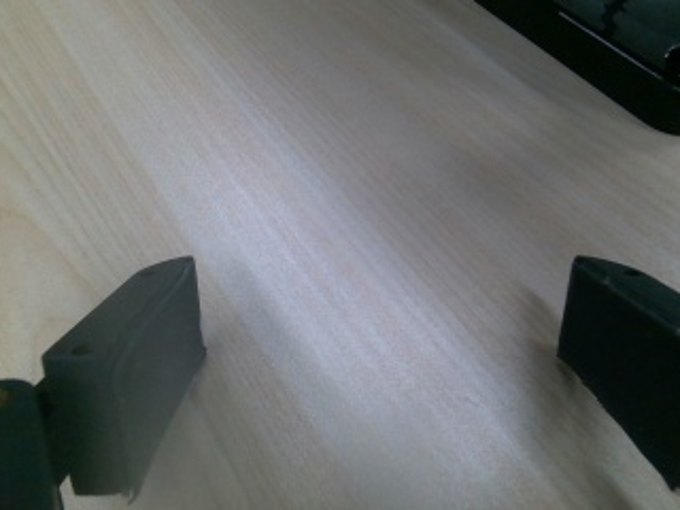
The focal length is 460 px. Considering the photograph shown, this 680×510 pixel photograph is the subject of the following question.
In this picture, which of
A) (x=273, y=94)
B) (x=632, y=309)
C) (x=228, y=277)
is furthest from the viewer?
(x=273, y=94)

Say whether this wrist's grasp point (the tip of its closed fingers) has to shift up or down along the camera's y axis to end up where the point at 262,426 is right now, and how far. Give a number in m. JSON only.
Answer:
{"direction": "down", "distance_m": 0.029}

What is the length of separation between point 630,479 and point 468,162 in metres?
0.082

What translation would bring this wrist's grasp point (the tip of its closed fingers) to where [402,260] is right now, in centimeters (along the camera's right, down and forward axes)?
(0.7, -0.5, 0.1)

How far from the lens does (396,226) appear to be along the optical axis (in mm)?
118

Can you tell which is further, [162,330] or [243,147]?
[243,147]

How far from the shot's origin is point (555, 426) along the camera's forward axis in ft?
0.309

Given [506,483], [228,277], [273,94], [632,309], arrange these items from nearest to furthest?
[632,309], [506,483], [228,277], [273,94]

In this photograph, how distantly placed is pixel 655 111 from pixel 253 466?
5.49 inches

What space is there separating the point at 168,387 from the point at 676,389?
0.241ft

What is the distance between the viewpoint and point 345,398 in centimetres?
9.7

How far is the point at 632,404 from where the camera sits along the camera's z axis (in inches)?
2.78

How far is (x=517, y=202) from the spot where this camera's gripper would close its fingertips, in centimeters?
4.3

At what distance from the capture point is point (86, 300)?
10.9 centimetres

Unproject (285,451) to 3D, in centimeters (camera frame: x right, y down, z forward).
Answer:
(-1.1, 3.9, 9.3)

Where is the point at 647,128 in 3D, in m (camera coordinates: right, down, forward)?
(0.089, -0.037, 0.132)

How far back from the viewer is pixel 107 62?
0.150 metres

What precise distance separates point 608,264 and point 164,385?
0.077 metres

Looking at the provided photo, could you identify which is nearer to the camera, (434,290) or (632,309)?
(632,309)

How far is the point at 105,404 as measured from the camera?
0.058 meters

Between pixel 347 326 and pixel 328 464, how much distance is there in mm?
29

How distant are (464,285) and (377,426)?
1.51 inches

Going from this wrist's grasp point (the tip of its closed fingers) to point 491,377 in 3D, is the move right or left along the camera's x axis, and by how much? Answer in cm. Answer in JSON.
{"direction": "right", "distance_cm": 2.4}

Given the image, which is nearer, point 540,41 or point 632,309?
point 632,309

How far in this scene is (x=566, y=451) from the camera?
3.61 inches

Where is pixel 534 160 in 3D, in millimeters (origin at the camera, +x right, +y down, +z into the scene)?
(54, -26, 127)

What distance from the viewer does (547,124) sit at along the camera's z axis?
5.26 inches
